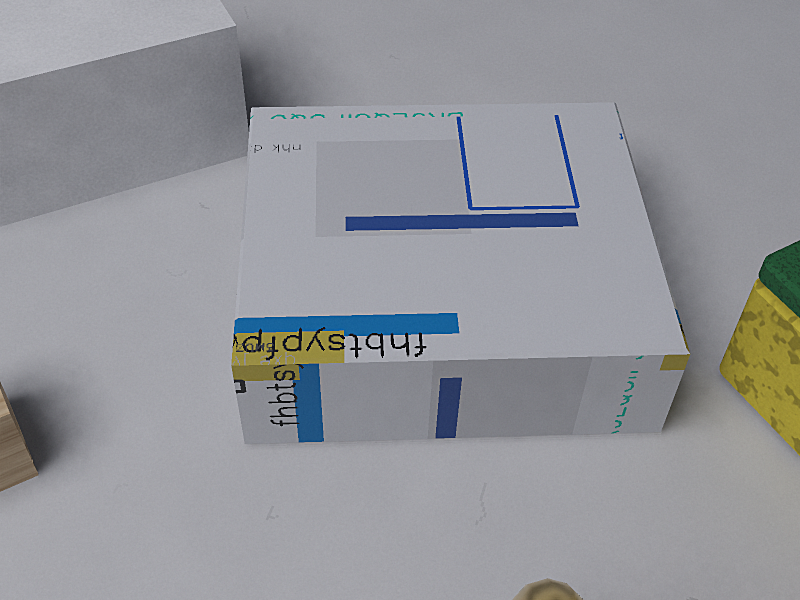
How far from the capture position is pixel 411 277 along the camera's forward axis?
214 millimetres

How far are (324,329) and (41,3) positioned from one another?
4.77 inches

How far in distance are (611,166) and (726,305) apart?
46 mm

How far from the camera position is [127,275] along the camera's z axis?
0.827ft

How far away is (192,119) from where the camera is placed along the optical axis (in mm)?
265

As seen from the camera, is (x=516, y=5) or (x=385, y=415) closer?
(x=385, y=415)

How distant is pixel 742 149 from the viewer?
28.8 centimetres

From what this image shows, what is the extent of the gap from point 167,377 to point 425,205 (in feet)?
0.231

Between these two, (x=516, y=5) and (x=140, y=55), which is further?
(x=516, y=5)

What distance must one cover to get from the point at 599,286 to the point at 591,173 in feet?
0.116

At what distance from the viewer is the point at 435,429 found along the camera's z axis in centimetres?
21.9

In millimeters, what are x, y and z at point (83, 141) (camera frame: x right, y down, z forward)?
(-79, -40, 255)

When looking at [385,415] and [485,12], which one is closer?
[385,415]

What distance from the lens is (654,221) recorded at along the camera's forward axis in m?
0.268

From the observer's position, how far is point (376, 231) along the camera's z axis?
223 mm

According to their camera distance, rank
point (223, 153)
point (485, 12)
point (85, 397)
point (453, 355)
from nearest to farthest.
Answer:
point (453, 355), point (85, 397), point (223, 153), point (485, 12)

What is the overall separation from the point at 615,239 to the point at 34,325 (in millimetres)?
136

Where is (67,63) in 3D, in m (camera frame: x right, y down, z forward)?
(-0.078, -0.056, 0.240)

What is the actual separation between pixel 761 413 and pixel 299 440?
102mm

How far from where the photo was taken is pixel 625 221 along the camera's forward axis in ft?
0.742

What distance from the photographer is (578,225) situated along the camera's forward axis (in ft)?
0.738

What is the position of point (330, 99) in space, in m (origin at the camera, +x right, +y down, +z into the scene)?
(-0.020, -0.059, 0.299)

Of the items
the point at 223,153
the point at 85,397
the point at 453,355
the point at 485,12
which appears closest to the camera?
the point at 453,355
